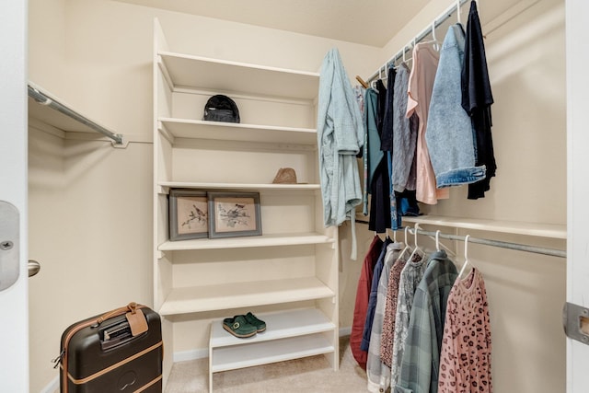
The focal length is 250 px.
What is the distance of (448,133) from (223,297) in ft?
4.98

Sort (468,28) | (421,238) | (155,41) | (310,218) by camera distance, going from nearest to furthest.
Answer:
(468,28) → (155,41) → (421,238) → (310,218)

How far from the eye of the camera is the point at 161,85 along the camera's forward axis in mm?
1502

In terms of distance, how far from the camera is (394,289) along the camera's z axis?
4.29 ft

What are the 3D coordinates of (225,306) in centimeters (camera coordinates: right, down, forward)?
(-41, 66, 150)

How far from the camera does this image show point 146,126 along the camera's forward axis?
5.64 ft

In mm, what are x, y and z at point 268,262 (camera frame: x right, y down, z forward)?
(-202, 511, 1937)

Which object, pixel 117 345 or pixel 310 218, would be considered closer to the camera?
pixel 117 345

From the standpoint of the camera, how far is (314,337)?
1814mm

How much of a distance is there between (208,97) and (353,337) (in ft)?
6.23

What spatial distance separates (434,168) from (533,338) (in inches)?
33.7

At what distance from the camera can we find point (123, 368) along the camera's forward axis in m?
1.11

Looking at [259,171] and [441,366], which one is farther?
[259,171]

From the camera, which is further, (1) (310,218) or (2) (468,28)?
(1) (310,218)

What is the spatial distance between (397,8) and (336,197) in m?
1.43

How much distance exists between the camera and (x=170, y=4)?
5.61ft

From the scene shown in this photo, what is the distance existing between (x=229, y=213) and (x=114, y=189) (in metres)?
0.76

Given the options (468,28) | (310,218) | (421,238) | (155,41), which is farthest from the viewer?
(310,218)

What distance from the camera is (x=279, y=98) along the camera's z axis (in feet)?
6.45

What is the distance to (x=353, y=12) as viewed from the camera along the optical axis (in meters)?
1.79

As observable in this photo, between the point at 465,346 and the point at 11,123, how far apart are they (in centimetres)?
143

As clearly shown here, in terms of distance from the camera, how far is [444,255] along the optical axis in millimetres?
1157

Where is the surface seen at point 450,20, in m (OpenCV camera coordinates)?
(0.85, -0.96, 1.38)
